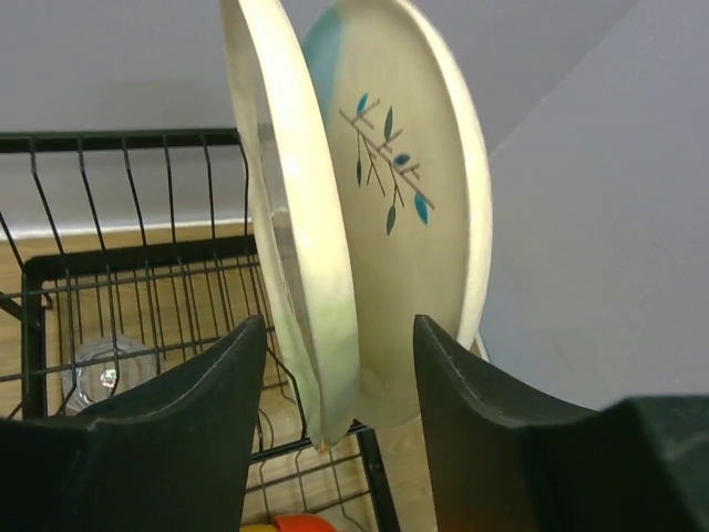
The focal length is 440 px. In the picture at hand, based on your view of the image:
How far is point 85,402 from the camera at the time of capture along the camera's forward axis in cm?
31.9

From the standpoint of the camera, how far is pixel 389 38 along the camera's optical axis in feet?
0.56

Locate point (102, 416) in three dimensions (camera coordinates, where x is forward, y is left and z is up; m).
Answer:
(0.071, 0.042, -0.024)

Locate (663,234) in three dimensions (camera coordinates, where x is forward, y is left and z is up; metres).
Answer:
(0.377, -0.267, 0.030)

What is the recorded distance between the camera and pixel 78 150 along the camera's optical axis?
0.26m

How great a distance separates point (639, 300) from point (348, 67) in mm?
358

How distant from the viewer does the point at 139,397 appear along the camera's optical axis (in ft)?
0.27

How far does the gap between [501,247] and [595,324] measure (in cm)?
15.6

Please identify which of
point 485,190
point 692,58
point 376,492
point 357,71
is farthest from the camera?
point 376,492

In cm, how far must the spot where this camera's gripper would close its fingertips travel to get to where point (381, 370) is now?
6.1

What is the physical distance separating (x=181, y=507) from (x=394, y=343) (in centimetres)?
12.4

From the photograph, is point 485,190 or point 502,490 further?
point 485,190

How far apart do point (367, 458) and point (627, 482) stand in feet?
1.39

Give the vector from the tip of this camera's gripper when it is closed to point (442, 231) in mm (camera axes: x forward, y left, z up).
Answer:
(5, -36, 33)

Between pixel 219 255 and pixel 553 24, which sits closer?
pixel 553 24

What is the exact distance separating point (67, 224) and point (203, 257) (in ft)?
0.49

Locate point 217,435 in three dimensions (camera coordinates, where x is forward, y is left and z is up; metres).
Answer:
(0.097, 0.031, -0.037)

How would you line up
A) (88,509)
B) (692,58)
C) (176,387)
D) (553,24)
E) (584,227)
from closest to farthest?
1. (88,509)
2. (176,387)
3. (692,58)
4. (553,24)
5. (584,227)

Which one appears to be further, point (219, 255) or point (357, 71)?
point (219, 255)

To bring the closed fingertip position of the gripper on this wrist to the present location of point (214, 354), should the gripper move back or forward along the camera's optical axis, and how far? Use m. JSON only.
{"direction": "back", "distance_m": 0.040}

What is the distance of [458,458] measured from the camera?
0.09 meters

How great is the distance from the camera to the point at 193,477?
8.3 centimetres

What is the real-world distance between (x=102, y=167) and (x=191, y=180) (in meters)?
0.08

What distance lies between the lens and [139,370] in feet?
1.10

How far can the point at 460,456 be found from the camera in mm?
85

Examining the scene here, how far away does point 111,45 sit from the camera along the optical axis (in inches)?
11.61

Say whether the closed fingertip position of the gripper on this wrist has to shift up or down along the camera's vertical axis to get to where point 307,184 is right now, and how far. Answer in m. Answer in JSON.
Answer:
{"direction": "up", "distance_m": 0.042}
